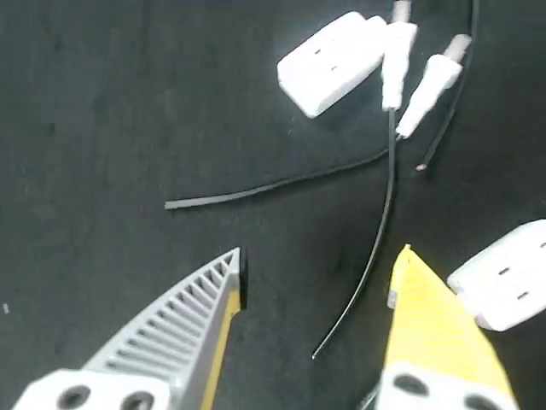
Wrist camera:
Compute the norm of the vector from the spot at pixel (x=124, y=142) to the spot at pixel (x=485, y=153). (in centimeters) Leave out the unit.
18.5
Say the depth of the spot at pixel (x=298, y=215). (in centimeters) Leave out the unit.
19.4
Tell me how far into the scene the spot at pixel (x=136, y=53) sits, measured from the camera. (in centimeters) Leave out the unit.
21.8
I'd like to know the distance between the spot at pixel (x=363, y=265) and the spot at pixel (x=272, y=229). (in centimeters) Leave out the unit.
4.7
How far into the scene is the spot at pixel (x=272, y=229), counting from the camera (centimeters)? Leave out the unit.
19.4
